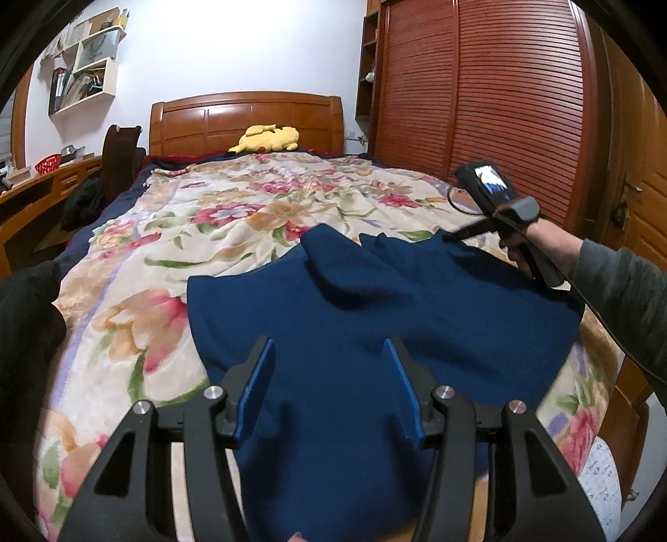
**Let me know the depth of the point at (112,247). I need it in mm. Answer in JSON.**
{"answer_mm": 415}

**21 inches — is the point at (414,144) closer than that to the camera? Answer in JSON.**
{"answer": false}

